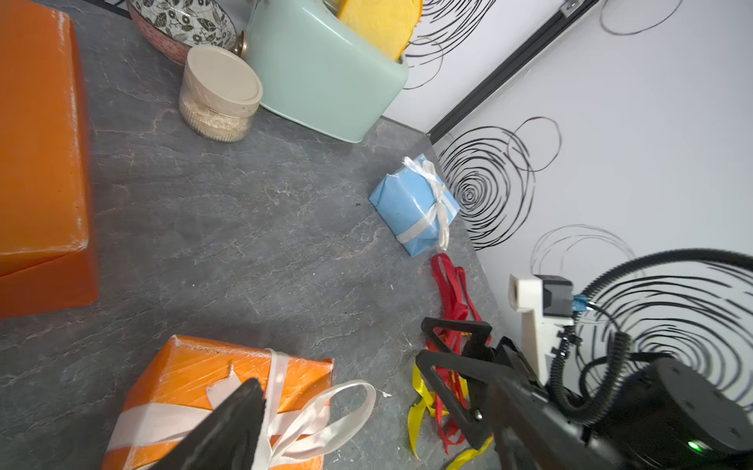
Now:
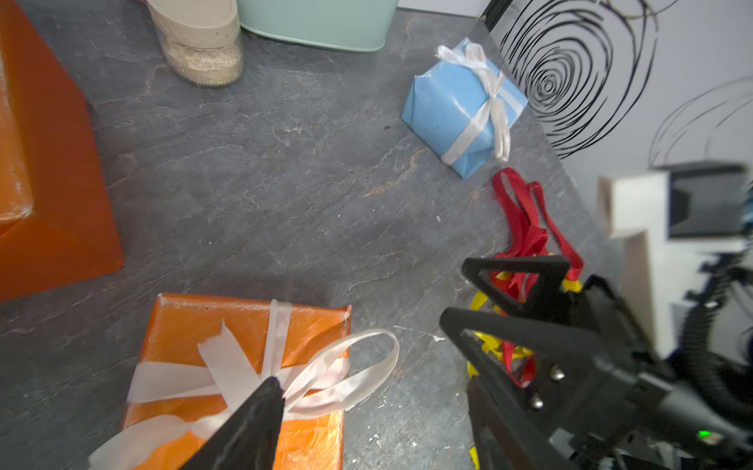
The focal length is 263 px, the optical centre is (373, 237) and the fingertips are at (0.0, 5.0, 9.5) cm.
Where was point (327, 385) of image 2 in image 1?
[314, 431]
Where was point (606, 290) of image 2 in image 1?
[512, 347]
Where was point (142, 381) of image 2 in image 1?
[148, 423]
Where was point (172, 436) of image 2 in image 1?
out of view
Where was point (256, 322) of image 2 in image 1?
[259, 368]
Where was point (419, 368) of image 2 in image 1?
[370, 422]
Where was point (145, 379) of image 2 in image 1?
[152, 421]
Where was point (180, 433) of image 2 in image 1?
out of view
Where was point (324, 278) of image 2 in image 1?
[296, 331]
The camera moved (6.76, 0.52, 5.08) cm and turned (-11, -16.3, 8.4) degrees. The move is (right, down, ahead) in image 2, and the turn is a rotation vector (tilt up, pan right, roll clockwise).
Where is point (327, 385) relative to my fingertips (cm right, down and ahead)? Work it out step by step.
Match in image 1: (314, 431)
Lens distortion: small
Without the rotation = (314, 431) rotated by (11, 16.3, -8.4) degrees = (414, 361)
Parallax in x = 414 − 327 = 87 px
Pixels from centre = 414 − 373 = 41 px
Depth = (focal length × move right − pixels from centre × move ahead) / parallax = (263 × 6.76 − 41 × 5.08) / 87 = (1777.88 − 208.28) / 87 = 1569.6 / 87 = 18.0 cm
Right of the camera ≈ -3.2 cm
Down from the camera ≈ 9.5 cm
From the fingertips = (right, down, depth) − fingertips = (-3.2, 9.5, 18.0) − (0.0, 5.0, 9.5) = (-3.2, 4.5, 8.5) cm
Is that point where the fingertips would close? no
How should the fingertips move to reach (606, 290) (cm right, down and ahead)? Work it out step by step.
Match in image 1: (512, 347)
Lens distortion: small, but non-square pixels can throw off triangulation
Depth ≈ 18.5 cm
Right of the camera ≈ 16.4 cm
Down from the camera ≈ 3.5 cm
From the fingertips = (right, down, depth) − fingertips = (16.4, 3.5, 18.5) − (0.0, 5.0, 9.5) = (16.4, -1.5, 9.0) cm
Is that point where the fingertips would close? no
